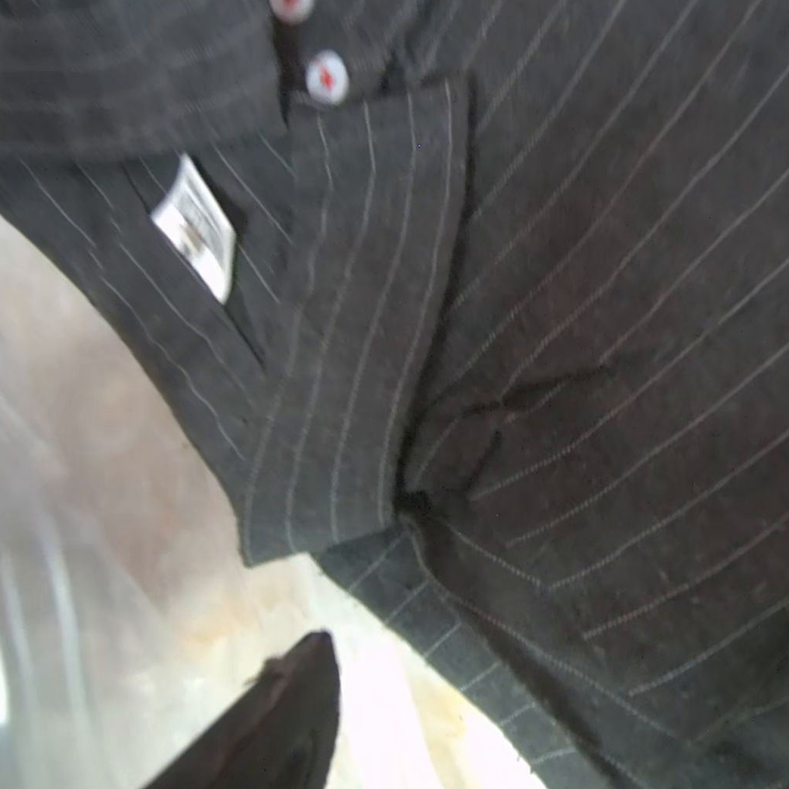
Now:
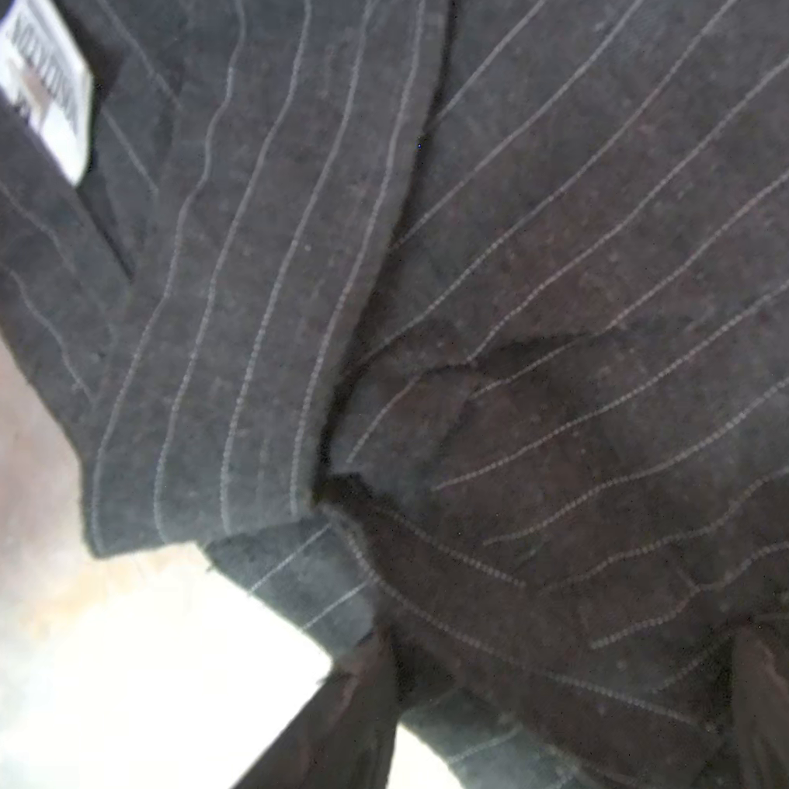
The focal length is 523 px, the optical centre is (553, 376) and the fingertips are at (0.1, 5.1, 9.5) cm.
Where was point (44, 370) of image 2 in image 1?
[204, 435]
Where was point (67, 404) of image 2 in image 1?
[221, 459]
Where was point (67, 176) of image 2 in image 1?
[217, 297]
